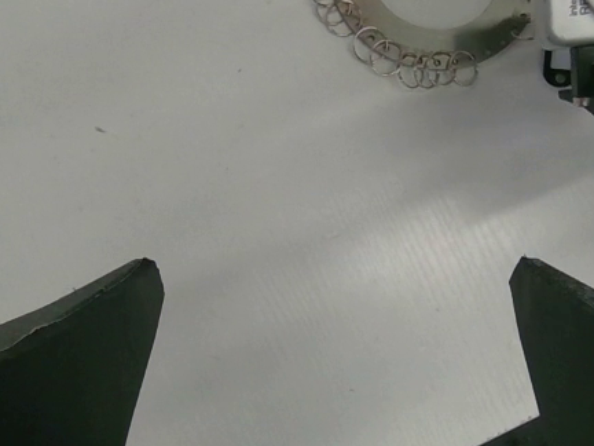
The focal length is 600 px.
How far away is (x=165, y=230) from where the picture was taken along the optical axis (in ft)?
1.26

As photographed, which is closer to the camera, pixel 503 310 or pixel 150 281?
pixel 150 281

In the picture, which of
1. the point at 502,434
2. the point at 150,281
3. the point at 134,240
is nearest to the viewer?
the point at 150,281

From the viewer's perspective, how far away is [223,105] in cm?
38.7

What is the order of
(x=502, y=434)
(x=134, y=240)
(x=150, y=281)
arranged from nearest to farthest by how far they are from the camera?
(x=150, y=281), (x=502, y=434), (x=134, y=240)

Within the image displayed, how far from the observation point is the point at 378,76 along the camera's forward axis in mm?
379

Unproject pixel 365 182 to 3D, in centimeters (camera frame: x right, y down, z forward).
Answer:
(4.3, -2.6, 37.4)

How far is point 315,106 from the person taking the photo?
38.1 centimetres

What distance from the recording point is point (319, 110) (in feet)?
1.25

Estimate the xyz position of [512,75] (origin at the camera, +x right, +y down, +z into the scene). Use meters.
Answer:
(0.139, -0.095, 0.371)

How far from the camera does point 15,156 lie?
397 mm

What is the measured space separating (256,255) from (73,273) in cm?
11.6

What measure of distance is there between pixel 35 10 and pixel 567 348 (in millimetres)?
406

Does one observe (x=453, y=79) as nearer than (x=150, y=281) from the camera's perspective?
No

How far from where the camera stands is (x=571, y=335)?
11.0cm

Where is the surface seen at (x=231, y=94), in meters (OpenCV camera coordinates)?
(-0.041, -0.083, 0.387)

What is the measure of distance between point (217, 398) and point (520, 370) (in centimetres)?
18.5

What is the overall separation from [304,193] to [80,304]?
271mm

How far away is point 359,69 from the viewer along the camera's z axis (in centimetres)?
38.1

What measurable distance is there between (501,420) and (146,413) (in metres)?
0.21

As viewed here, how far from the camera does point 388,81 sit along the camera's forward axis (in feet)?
1.24

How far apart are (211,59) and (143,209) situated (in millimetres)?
106
